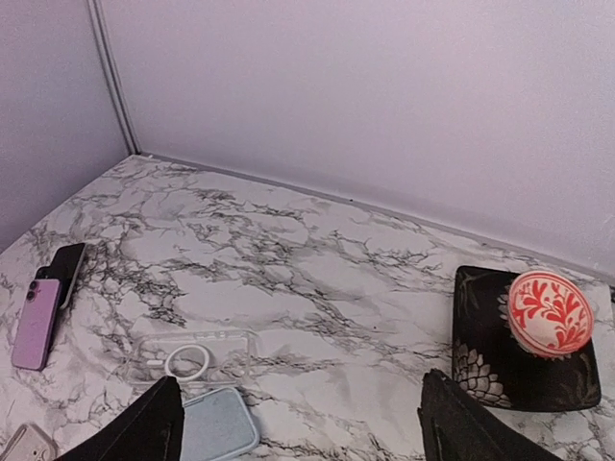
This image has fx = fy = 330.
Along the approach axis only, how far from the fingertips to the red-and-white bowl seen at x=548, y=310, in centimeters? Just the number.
18.0

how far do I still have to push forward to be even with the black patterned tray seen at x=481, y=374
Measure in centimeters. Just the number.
13.5

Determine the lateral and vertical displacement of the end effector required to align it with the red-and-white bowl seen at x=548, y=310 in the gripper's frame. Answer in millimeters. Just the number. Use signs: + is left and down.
[-305, 143]

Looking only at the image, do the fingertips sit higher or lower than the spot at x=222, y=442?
higher

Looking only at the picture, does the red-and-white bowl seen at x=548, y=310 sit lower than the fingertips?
no

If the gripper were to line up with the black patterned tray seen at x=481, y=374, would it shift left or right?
right

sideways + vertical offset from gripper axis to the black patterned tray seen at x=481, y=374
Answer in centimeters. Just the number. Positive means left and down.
[-19.6, 18.3]

